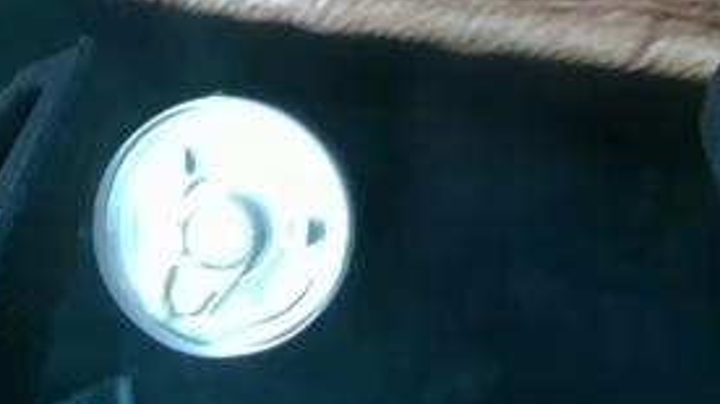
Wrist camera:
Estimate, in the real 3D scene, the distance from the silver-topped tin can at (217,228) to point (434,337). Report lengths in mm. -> My estimate is 76 mm.
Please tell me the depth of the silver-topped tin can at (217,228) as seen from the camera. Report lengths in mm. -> It's about 218 mm away.
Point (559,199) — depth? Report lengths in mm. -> The depth is 244 mm.
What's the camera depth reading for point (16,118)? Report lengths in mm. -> Roughly 110 mm.
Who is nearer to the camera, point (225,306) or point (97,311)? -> Looks like point (225,306).
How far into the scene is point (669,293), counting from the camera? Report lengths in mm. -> It's about 245 mm away.
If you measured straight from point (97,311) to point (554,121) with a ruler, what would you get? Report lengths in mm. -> About 148 mm.
